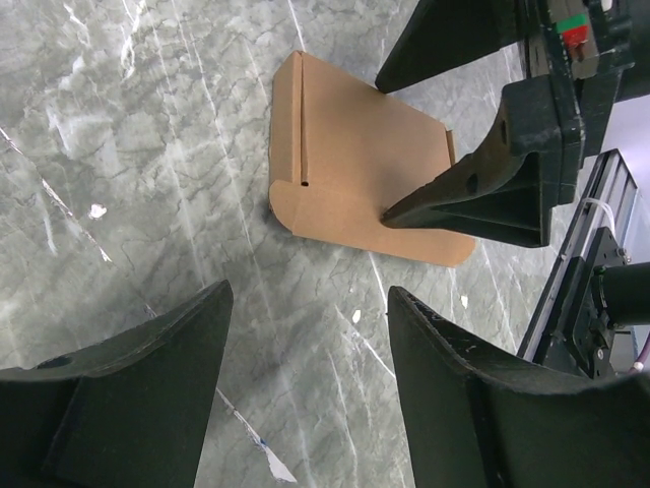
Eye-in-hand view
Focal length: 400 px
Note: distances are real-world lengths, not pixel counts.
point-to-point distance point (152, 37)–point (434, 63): 15.0 centimeters
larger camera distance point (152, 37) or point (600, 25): point (152, 37)
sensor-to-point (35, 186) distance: 15.1 centimeters
